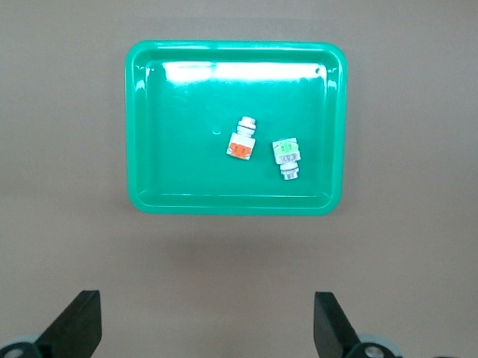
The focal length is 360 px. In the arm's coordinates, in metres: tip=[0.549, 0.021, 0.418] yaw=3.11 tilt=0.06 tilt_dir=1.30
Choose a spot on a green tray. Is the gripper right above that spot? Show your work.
Green tray: pixel (189, 89)
Spot straight below the gripper: (229, 163)
Offset right in the picture ≈ -0.059 m
Offset up in the picture ≈ 0.118 m
Picture right, in the arm's axes = (cos(yaw), sin(yaw)) = (cos(3.11), sin(3.11)) = (-1.000, 0.032)
Picture up, in the arm's axes = (-sin(yaw), cos(yaw)) = (-0.032, -1.000)
Move = offset right × picture right + offset up × picture up = -0.059 × (-1.000, 0.032) + 0.118 × (-0.032, -1.000) = (0.055, -0.120) m
New position = tip + move = (0.549, 0.021) + (0.055, -0.120) = (0.604, -0.099) m
Distance to move = √(0.055² + (-0.120)²) = 0.132 m
Lined up (within 0.02 m)? 0.132 ≥ 0.02, so no
